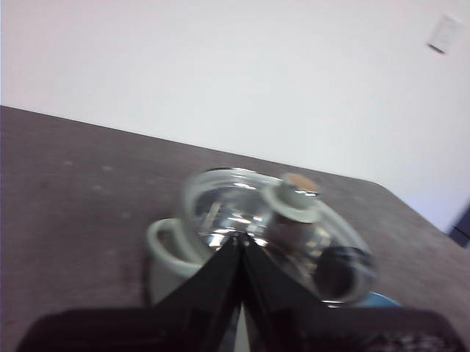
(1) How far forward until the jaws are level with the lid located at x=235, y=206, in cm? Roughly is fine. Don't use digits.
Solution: Thirty centimetres.
